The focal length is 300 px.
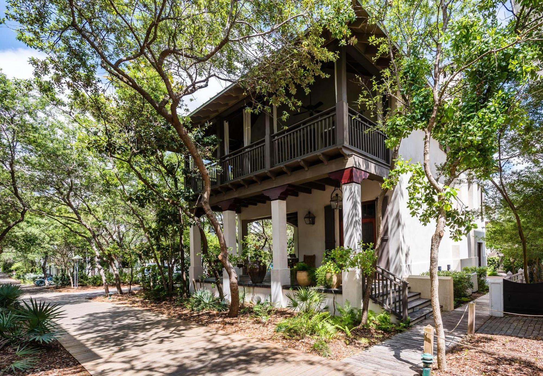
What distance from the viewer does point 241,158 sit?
1091 centimetres

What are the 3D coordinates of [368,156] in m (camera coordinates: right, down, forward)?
(2.67, -0.86, 8.33)

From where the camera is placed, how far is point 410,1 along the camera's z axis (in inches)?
243

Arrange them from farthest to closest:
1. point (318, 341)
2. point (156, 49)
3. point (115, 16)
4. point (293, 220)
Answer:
point (293, 220), point (156, 49), point (115, 16), point (318, 341)

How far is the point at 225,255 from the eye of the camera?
8578 mm

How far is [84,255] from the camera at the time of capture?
858 inches

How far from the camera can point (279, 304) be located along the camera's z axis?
895cm

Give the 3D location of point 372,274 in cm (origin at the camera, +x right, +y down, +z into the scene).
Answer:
(226, 194, 679)

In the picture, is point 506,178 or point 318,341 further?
point 506,178

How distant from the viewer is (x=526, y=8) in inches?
209

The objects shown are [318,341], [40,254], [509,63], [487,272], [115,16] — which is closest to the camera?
[509,63]

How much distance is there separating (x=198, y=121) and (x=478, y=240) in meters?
16.5

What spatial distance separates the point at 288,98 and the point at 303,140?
1277 millimetres

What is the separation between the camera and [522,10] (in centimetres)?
514

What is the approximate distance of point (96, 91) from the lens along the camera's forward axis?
28.8 feet

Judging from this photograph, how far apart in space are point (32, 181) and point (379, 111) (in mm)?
14568

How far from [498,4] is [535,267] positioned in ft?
42.0

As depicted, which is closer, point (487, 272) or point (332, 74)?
point (332, 74)

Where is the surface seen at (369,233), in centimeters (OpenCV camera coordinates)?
(328, 151, 1014)

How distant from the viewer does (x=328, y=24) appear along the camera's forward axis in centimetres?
663

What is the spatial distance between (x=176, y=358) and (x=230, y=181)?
6.20 m

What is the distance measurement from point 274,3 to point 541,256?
13.5m

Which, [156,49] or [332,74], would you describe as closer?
[156,49]
